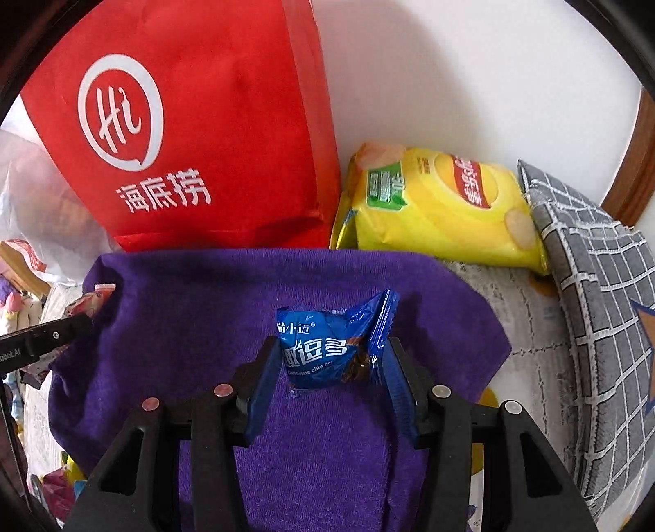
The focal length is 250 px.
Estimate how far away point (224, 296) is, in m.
0.18
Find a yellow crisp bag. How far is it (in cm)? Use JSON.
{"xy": [449, 207], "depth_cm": 16.0}
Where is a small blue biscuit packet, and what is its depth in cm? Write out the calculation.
Position in the image: (326, 348)
Edge pixels: (282, 351), (388, 332)
Apparent span = √((388 - 282)² + (351 - 332)²) = 108 px
Real span ≈ 4.8 cm
Depth = focal length · real span / apparent span = 250 · 4.8 / 108 = 11.1 cm
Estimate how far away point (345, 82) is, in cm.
17.2
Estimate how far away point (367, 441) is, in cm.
11.8
